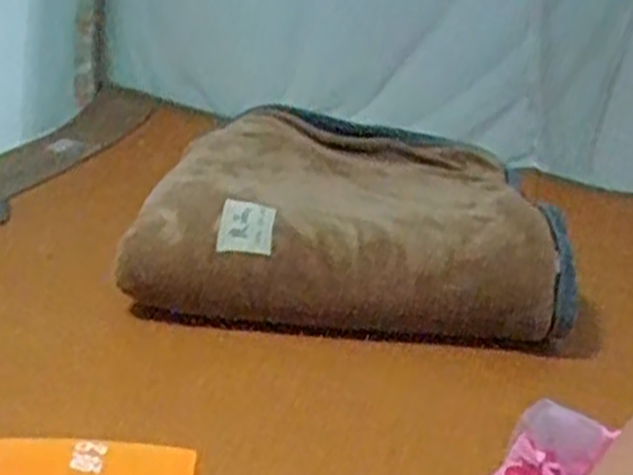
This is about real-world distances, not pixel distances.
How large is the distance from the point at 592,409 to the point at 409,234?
0.338 metres

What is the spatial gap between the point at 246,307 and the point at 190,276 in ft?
0.256

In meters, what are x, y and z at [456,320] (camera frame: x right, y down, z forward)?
(0.176, 0.105, 1.071)

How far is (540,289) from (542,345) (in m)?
0.094

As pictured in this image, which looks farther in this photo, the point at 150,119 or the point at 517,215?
the point at 150,119

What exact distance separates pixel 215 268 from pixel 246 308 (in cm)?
6.2

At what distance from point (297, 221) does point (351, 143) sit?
0.878ft

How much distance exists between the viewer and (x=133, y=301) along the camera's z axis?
1070mm

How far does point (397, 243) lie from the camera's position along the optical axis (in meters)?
1.083

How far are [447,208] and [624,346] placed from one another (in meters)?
0.346

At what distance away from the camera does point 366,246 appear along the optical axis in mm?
1085

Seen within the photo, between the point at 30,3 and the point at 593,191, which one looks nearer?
the point at 30,3

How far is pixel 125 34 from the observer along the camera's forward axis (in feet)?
6.932

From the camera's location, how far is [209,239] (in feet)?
3.473

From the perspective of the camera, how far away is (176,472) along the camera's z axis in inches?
27.99

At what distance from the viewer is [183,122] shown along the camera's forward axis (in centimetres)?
170.6

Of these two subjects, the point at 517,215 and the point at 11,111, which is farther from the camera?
the point at 11,111

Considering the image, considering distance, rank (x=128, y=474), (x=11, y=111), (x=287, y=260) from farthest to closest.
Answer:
(x=11, y=111) > (x=287, y=260) > (x=128, y=474)

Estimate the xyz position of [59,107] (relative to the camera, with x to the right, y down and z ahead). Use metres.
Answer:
(-0.521, -0.263, 1.760)

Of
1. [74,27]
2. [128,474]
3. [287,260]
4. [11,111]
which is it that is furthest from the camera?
[11,111]

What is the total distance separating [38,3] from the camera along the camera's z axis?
1697mm

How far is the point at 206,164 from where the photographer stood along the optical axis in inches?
44.85

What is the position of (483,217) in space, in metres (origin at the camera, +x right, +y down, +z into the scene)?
(0.217, -0.027, 1.106)
